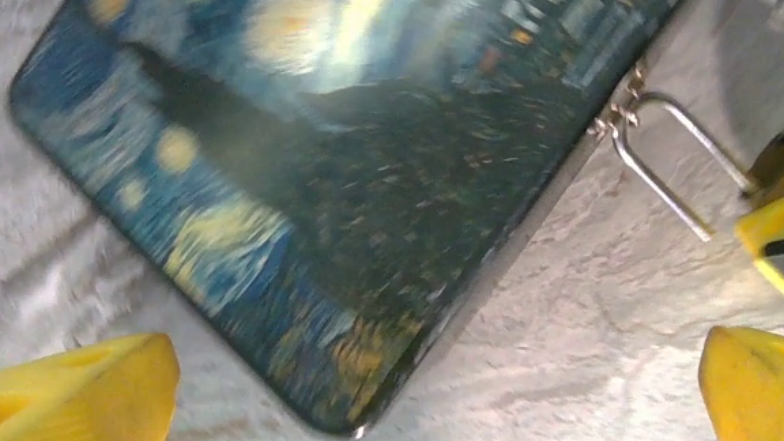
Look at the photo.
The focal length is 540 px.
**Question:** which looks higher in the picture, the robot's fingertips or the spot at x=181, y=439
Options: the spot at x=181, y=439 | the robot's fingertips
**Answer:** the robot's fingertips

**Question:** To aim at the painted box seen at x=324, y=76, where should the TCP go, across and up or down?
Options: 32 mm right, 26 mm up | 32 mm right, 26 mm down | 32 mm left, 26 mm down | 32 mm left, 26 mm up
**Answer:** 32 mm left, 26 mm up

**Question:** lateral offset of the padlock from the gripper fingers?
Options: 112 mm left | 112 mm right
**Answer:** 112 mm right

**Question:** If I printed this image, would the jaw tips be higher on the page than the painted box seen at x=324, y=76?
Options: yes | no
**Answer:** no

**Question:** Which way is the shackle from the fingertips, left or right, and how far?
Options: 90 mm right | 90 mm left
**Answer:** 90 mm right

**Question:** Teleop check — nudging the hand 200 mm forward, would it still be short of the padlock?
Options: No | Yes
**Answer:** No

